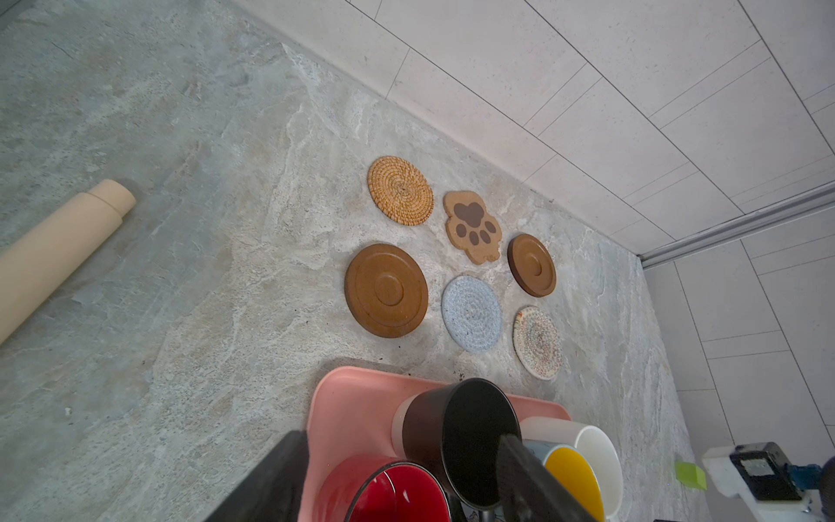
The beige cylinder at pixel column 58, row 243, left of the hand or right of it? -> Left.
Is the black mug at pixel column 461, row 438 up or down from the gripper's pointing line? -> Down.
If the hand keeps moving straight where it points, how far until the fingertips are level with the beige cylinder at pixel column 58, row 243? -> 142 mm.
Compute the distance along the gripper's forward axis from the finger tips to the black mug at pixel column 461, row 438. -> 132 mm.
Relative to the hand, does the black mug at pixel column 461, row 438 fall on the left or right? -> Right.
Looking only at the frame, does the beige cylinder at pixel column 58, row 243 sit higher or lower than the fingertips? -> Higher.
